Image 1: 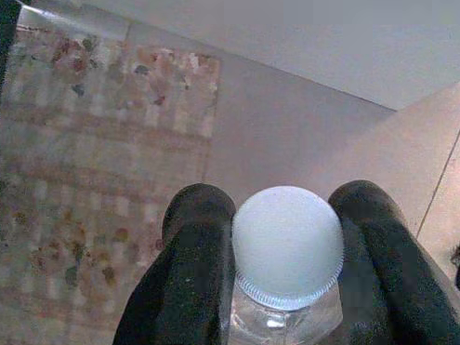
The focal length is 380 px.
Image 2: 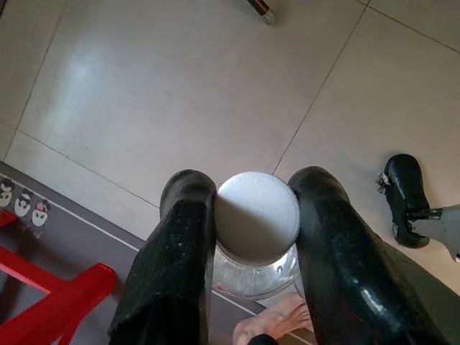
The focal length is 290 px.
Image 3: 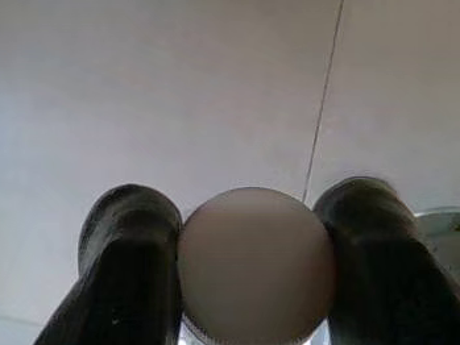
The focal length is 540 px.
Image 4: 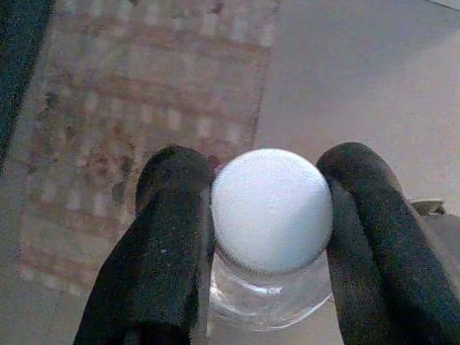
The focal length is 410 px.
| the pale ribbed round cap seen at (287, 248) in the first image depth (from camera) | 0.08m |
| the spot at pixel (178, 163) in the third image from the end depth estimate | 0.70m |
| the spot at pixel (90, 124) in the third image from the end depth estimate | 0.72m |
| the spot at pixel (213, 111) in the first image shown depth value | 0.67m |
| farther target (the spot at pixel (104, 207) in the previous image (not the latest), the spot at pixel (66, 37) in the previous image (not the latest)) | the spot at pixel (66, 37) in the previous image (not the latest) |
